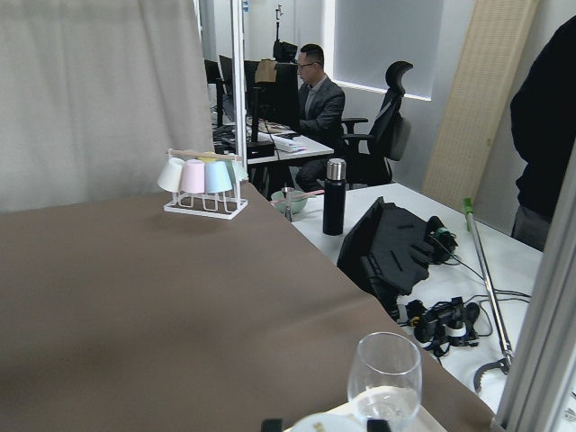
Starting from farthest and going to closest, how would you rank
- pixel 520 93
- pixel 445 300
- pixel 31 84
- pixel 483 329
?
1. pixel 31 84
2. pixel 520 93
3. pixel 445 300
4. pixel 483 329

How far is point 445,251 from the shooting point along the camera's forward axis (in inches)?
45.49

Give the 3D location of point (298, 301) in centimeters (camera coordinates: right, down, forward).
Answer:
(1.9, 17.6, 84.5)

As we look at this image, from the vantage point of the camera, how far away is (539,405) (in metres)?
0.489

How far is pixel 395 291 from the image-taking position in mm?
936

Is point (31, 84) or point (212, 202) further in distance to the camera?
point (31, 84)

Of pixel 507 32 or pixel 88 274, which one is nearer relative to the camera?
pixel 88 274

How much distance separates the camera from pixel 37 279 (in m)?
0.923

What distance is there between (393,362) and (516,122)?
109.4 centimetres

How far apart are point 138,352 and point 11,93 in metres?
1.479

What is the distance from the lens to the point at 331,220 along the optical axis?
1.336 m

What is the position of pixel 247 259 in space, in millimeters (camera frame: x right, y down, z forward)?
(-101, 108, 1002)

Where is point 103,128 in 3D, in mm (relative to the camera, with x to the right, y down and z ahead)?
(-826, -386, 1856)

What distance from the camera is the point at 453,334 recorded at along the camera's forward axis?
80.6cm

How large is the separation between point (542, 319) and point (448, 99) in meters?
2.523

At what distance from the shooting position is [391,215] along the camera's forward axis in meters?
1.035

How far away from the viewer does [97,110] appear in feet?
5.987

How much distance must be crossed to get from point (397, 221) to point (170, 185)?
2.163 feet

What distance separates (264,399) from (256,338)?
0.442 ft

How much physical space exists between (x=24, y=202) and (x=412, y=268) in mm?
1675

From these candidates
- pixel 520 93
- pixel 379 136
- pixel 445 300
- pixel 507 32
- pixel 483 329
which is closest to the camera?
pixel 483 329

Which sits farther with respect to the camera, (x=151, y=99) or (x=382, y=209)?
(x=151, y=99)

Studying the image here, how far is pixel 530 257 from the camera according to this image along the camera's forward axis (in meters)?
1.219
